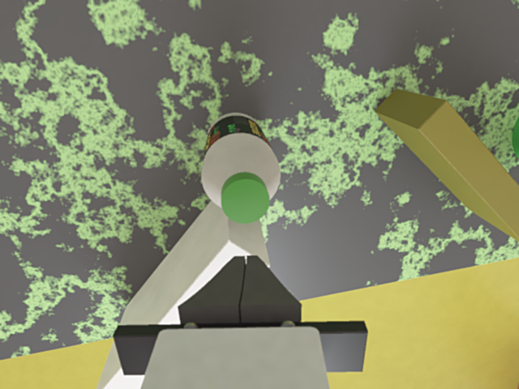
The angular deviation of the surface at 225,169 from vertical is 28 deg.
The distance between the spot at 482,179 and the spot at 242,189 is 0.22 m.
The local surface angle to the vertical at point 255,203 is 90 deg.
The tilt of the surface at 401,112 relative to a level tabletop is 90 deg.
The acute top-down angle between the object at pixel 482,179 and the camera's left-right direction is 42 deg.
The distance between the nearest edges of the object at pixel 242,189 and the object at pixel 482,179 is 0.11 m.
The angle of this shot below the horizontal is 66 deg.
